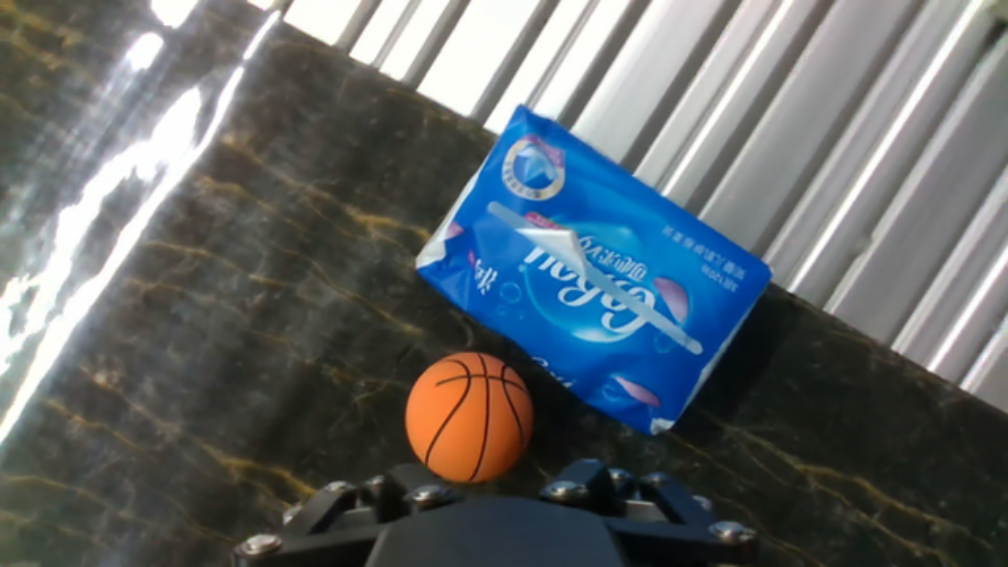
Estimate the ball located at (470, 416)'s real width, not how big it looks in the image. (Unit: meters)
About 0.058 meters across.
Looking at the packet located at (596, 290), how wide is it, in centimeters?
The packet located at (596, 290): about 9.4 centimeters.
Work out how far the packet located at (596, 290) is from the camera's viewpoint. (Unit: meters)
Maybe 0.310 meters.
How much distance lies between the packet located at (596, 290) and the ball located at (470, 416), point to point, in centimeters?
That's roughly 7.8 centimeters.
